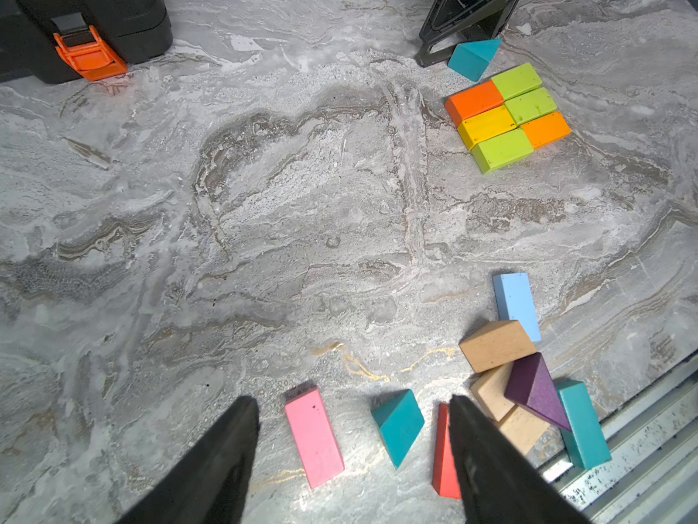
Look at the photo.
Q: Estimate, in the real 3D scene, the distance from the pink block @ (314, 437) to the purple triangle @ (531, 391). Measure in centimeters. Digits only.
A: 17.4
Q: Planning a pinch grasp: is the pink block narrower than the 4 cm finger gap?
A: Yes.
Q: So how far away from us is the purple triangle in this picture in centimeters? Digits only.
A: 23.0
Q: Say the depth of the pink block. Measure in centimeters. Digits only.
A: 23.1
